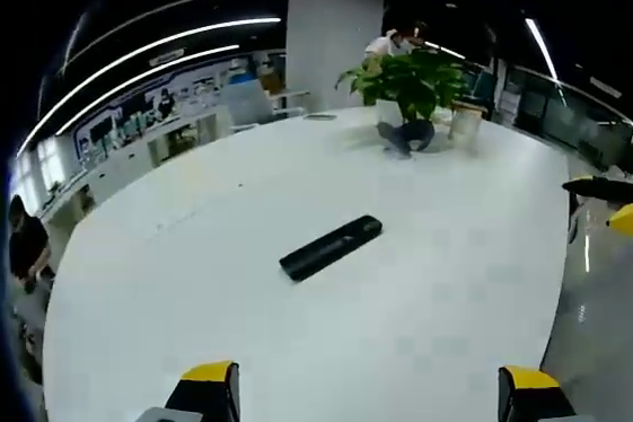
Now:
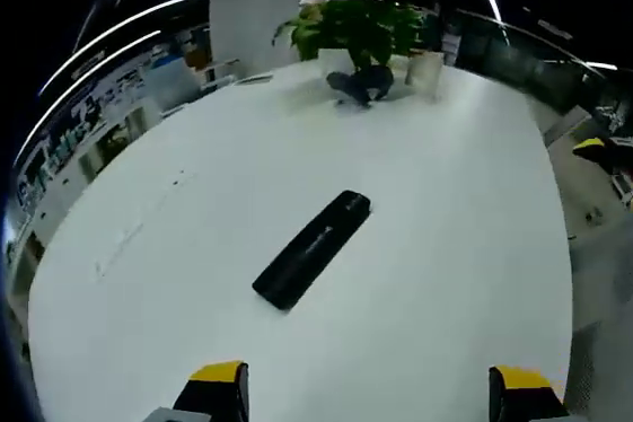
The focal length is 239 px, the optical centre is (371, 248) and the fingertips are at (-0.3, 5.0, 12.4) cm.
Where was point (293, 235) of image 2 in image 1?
[321, 238]
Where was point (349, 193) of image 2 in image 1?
[368, 217]
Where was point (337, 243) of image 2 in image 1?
[351, 247]
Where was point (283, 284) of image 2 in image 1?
[302, 265]
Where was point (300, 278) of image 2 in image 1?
[317, 263]
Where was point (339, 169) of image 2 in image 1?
[370, 198]
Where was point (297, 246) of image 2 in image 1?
[321, 243]
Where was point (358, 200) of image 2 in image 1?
[373, 224]
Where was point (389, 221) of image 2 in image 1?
[396, 242]
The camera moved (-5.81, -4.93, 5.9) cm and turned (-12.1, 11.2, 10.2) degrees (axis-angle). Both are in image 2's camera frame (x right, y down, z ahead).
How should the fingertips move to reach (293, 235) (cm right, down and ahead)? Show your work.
Match in image 1: (321, 238)
Lens distortion: small
Corrected for the turn = (321, 238) rotated by (12.1, -11.2, -10.2) degrees = (261, 198)
Shift in y = 198 - 235 = -37 px
Pixels from centre = 198 - 248 = -50 px
Depth = (focal length · move down - pixels from centre · move ahead) / shift = (239 · (-4.93) - (-50) · 5.9) / (-37) = (-1178.27 - (-295)) / (-37) = -883.27 / (-37) = 23.9 cm
Right of the camera ≈ -8.1 cm
Down from the camera ≈ -1.4 cm
From the fingertips = (right, down, depth) - fingertips = (-8.1, -1.4, 23.9) - (-0.3, 5.0, 12.4) = (-7.8, -6.4, 11.5) cm
Would the fingertips close on that exact spot? no
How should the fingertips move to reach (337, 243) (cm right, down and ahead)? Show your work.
Match in image 1: (351, 247)
Lens distortion: small
Corrected for the turn = (351, 247) rotated by (12.1, -11.2, -10.2) degrees = (297, 203)
Shift in x = 297 - 337 = -40 px
Pixels from centre = 297 - 371 = -74 px
Depth = (focal length · move right - pixels from centre · move ahead) / shift = (239 · (-5.81) - (-74) · 5.9) / (-40) = (-1388.59 - (-436.6)) / (-40) = -951.99 / (-40) = 23.8 cm
Right of the camera = (x - centre x) · depth / focal length = (337 - 371) · 23.8 / 239 = -3.4 cm
Down from the camera = (y - centre y) · depth / focal length = (243 - 248) · 23.8 / 239 = -0.5 cm
From the fingertips = (right, down, depth) - fingertips = (-3.4, -0.5, 23.8) - (-0.3, 5.0, 12.4) = (-3.1, -5.5, 11.4) cm
Would the fingertips close on that exact spot? no
